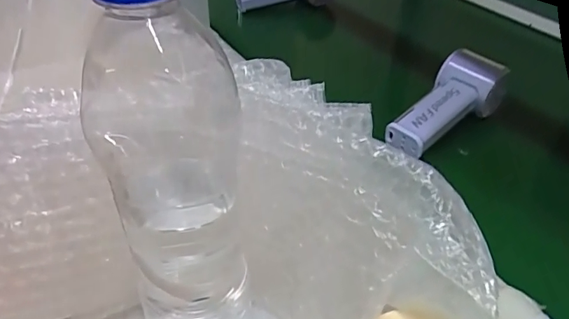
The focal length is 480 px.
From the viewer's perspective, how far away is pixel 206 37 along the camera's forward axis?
0.701 feet

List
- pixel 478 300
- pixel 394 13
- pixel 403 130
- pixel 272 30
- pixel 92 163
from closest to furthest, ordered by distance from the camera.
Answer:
pixel 478 300
pixel 92 163
pixel 403 130
pixel 272 30
pixel 394 13

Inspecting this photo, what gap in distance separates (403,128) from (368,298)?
241mm

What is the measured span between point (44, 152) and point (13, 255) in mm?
66

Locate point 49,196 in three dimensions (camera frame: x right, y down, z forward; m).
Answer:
(-0.128, 0.020, 0.260)

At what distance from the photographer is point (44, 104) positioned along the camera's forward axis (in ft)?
0.988

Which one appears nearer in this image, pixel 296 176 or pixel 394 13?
pixel 296 176

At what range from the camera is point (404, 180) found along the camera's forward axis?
268 mm

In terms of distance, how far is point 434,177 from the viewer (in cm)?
26.1

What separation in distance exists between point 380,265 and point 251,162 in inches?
3.31

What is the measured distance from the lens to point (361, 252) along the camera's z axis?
0.744 ft

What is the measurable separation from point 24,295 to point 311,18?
0.636 metres

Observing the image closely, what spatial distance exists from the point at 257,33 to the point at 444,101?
43.5 cm

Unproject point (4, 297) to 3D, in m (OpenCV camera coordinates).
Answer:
(-0.162, 0.080, 0.276)

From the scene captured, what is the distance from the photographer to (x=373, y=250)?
222 mm

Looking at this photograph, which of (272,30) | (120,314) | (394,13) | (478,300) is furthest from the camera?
(394,13)

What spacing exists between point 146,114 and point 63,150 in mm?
50

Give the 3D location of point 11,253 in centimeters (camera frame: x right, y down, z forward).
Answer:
(-15.1, 5.2, 26.4)

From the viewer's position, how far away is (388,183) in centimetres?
26.7

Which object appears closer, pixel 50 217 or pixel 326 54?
pixel 50 217

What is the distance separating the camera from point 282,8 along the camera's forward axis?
0.746 m

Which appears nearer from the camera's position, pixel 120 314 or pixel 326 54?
pixel 120 314

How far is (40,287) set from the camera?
275 mm
